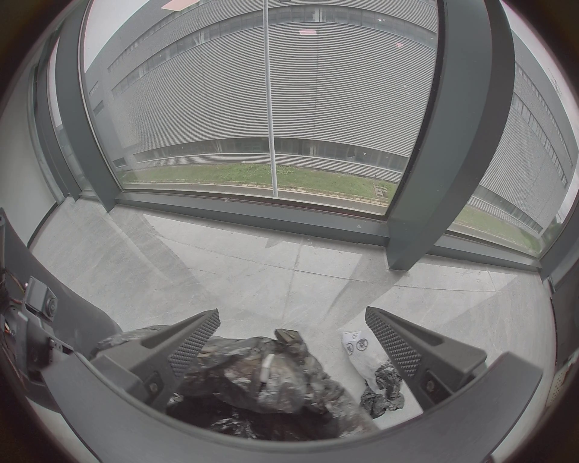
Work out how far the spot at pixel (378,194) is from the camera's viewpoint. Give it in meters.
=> The spot at pixel (378,194) sits about 0.418 meters away.
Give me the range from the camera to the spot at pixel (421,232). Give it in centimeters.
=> About 27.8 centimeters.
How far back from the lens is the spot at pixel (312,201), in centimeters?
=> That's 49.9 centimeters.
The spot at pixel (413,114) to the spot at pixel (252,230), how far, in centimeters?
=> 54.2 centimeters or so.
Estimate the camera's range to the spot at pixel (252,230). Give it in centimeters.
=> Depth: 49.8 centimeters.
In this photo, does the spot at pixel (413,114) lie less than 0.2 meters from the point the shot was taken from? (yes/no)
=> no
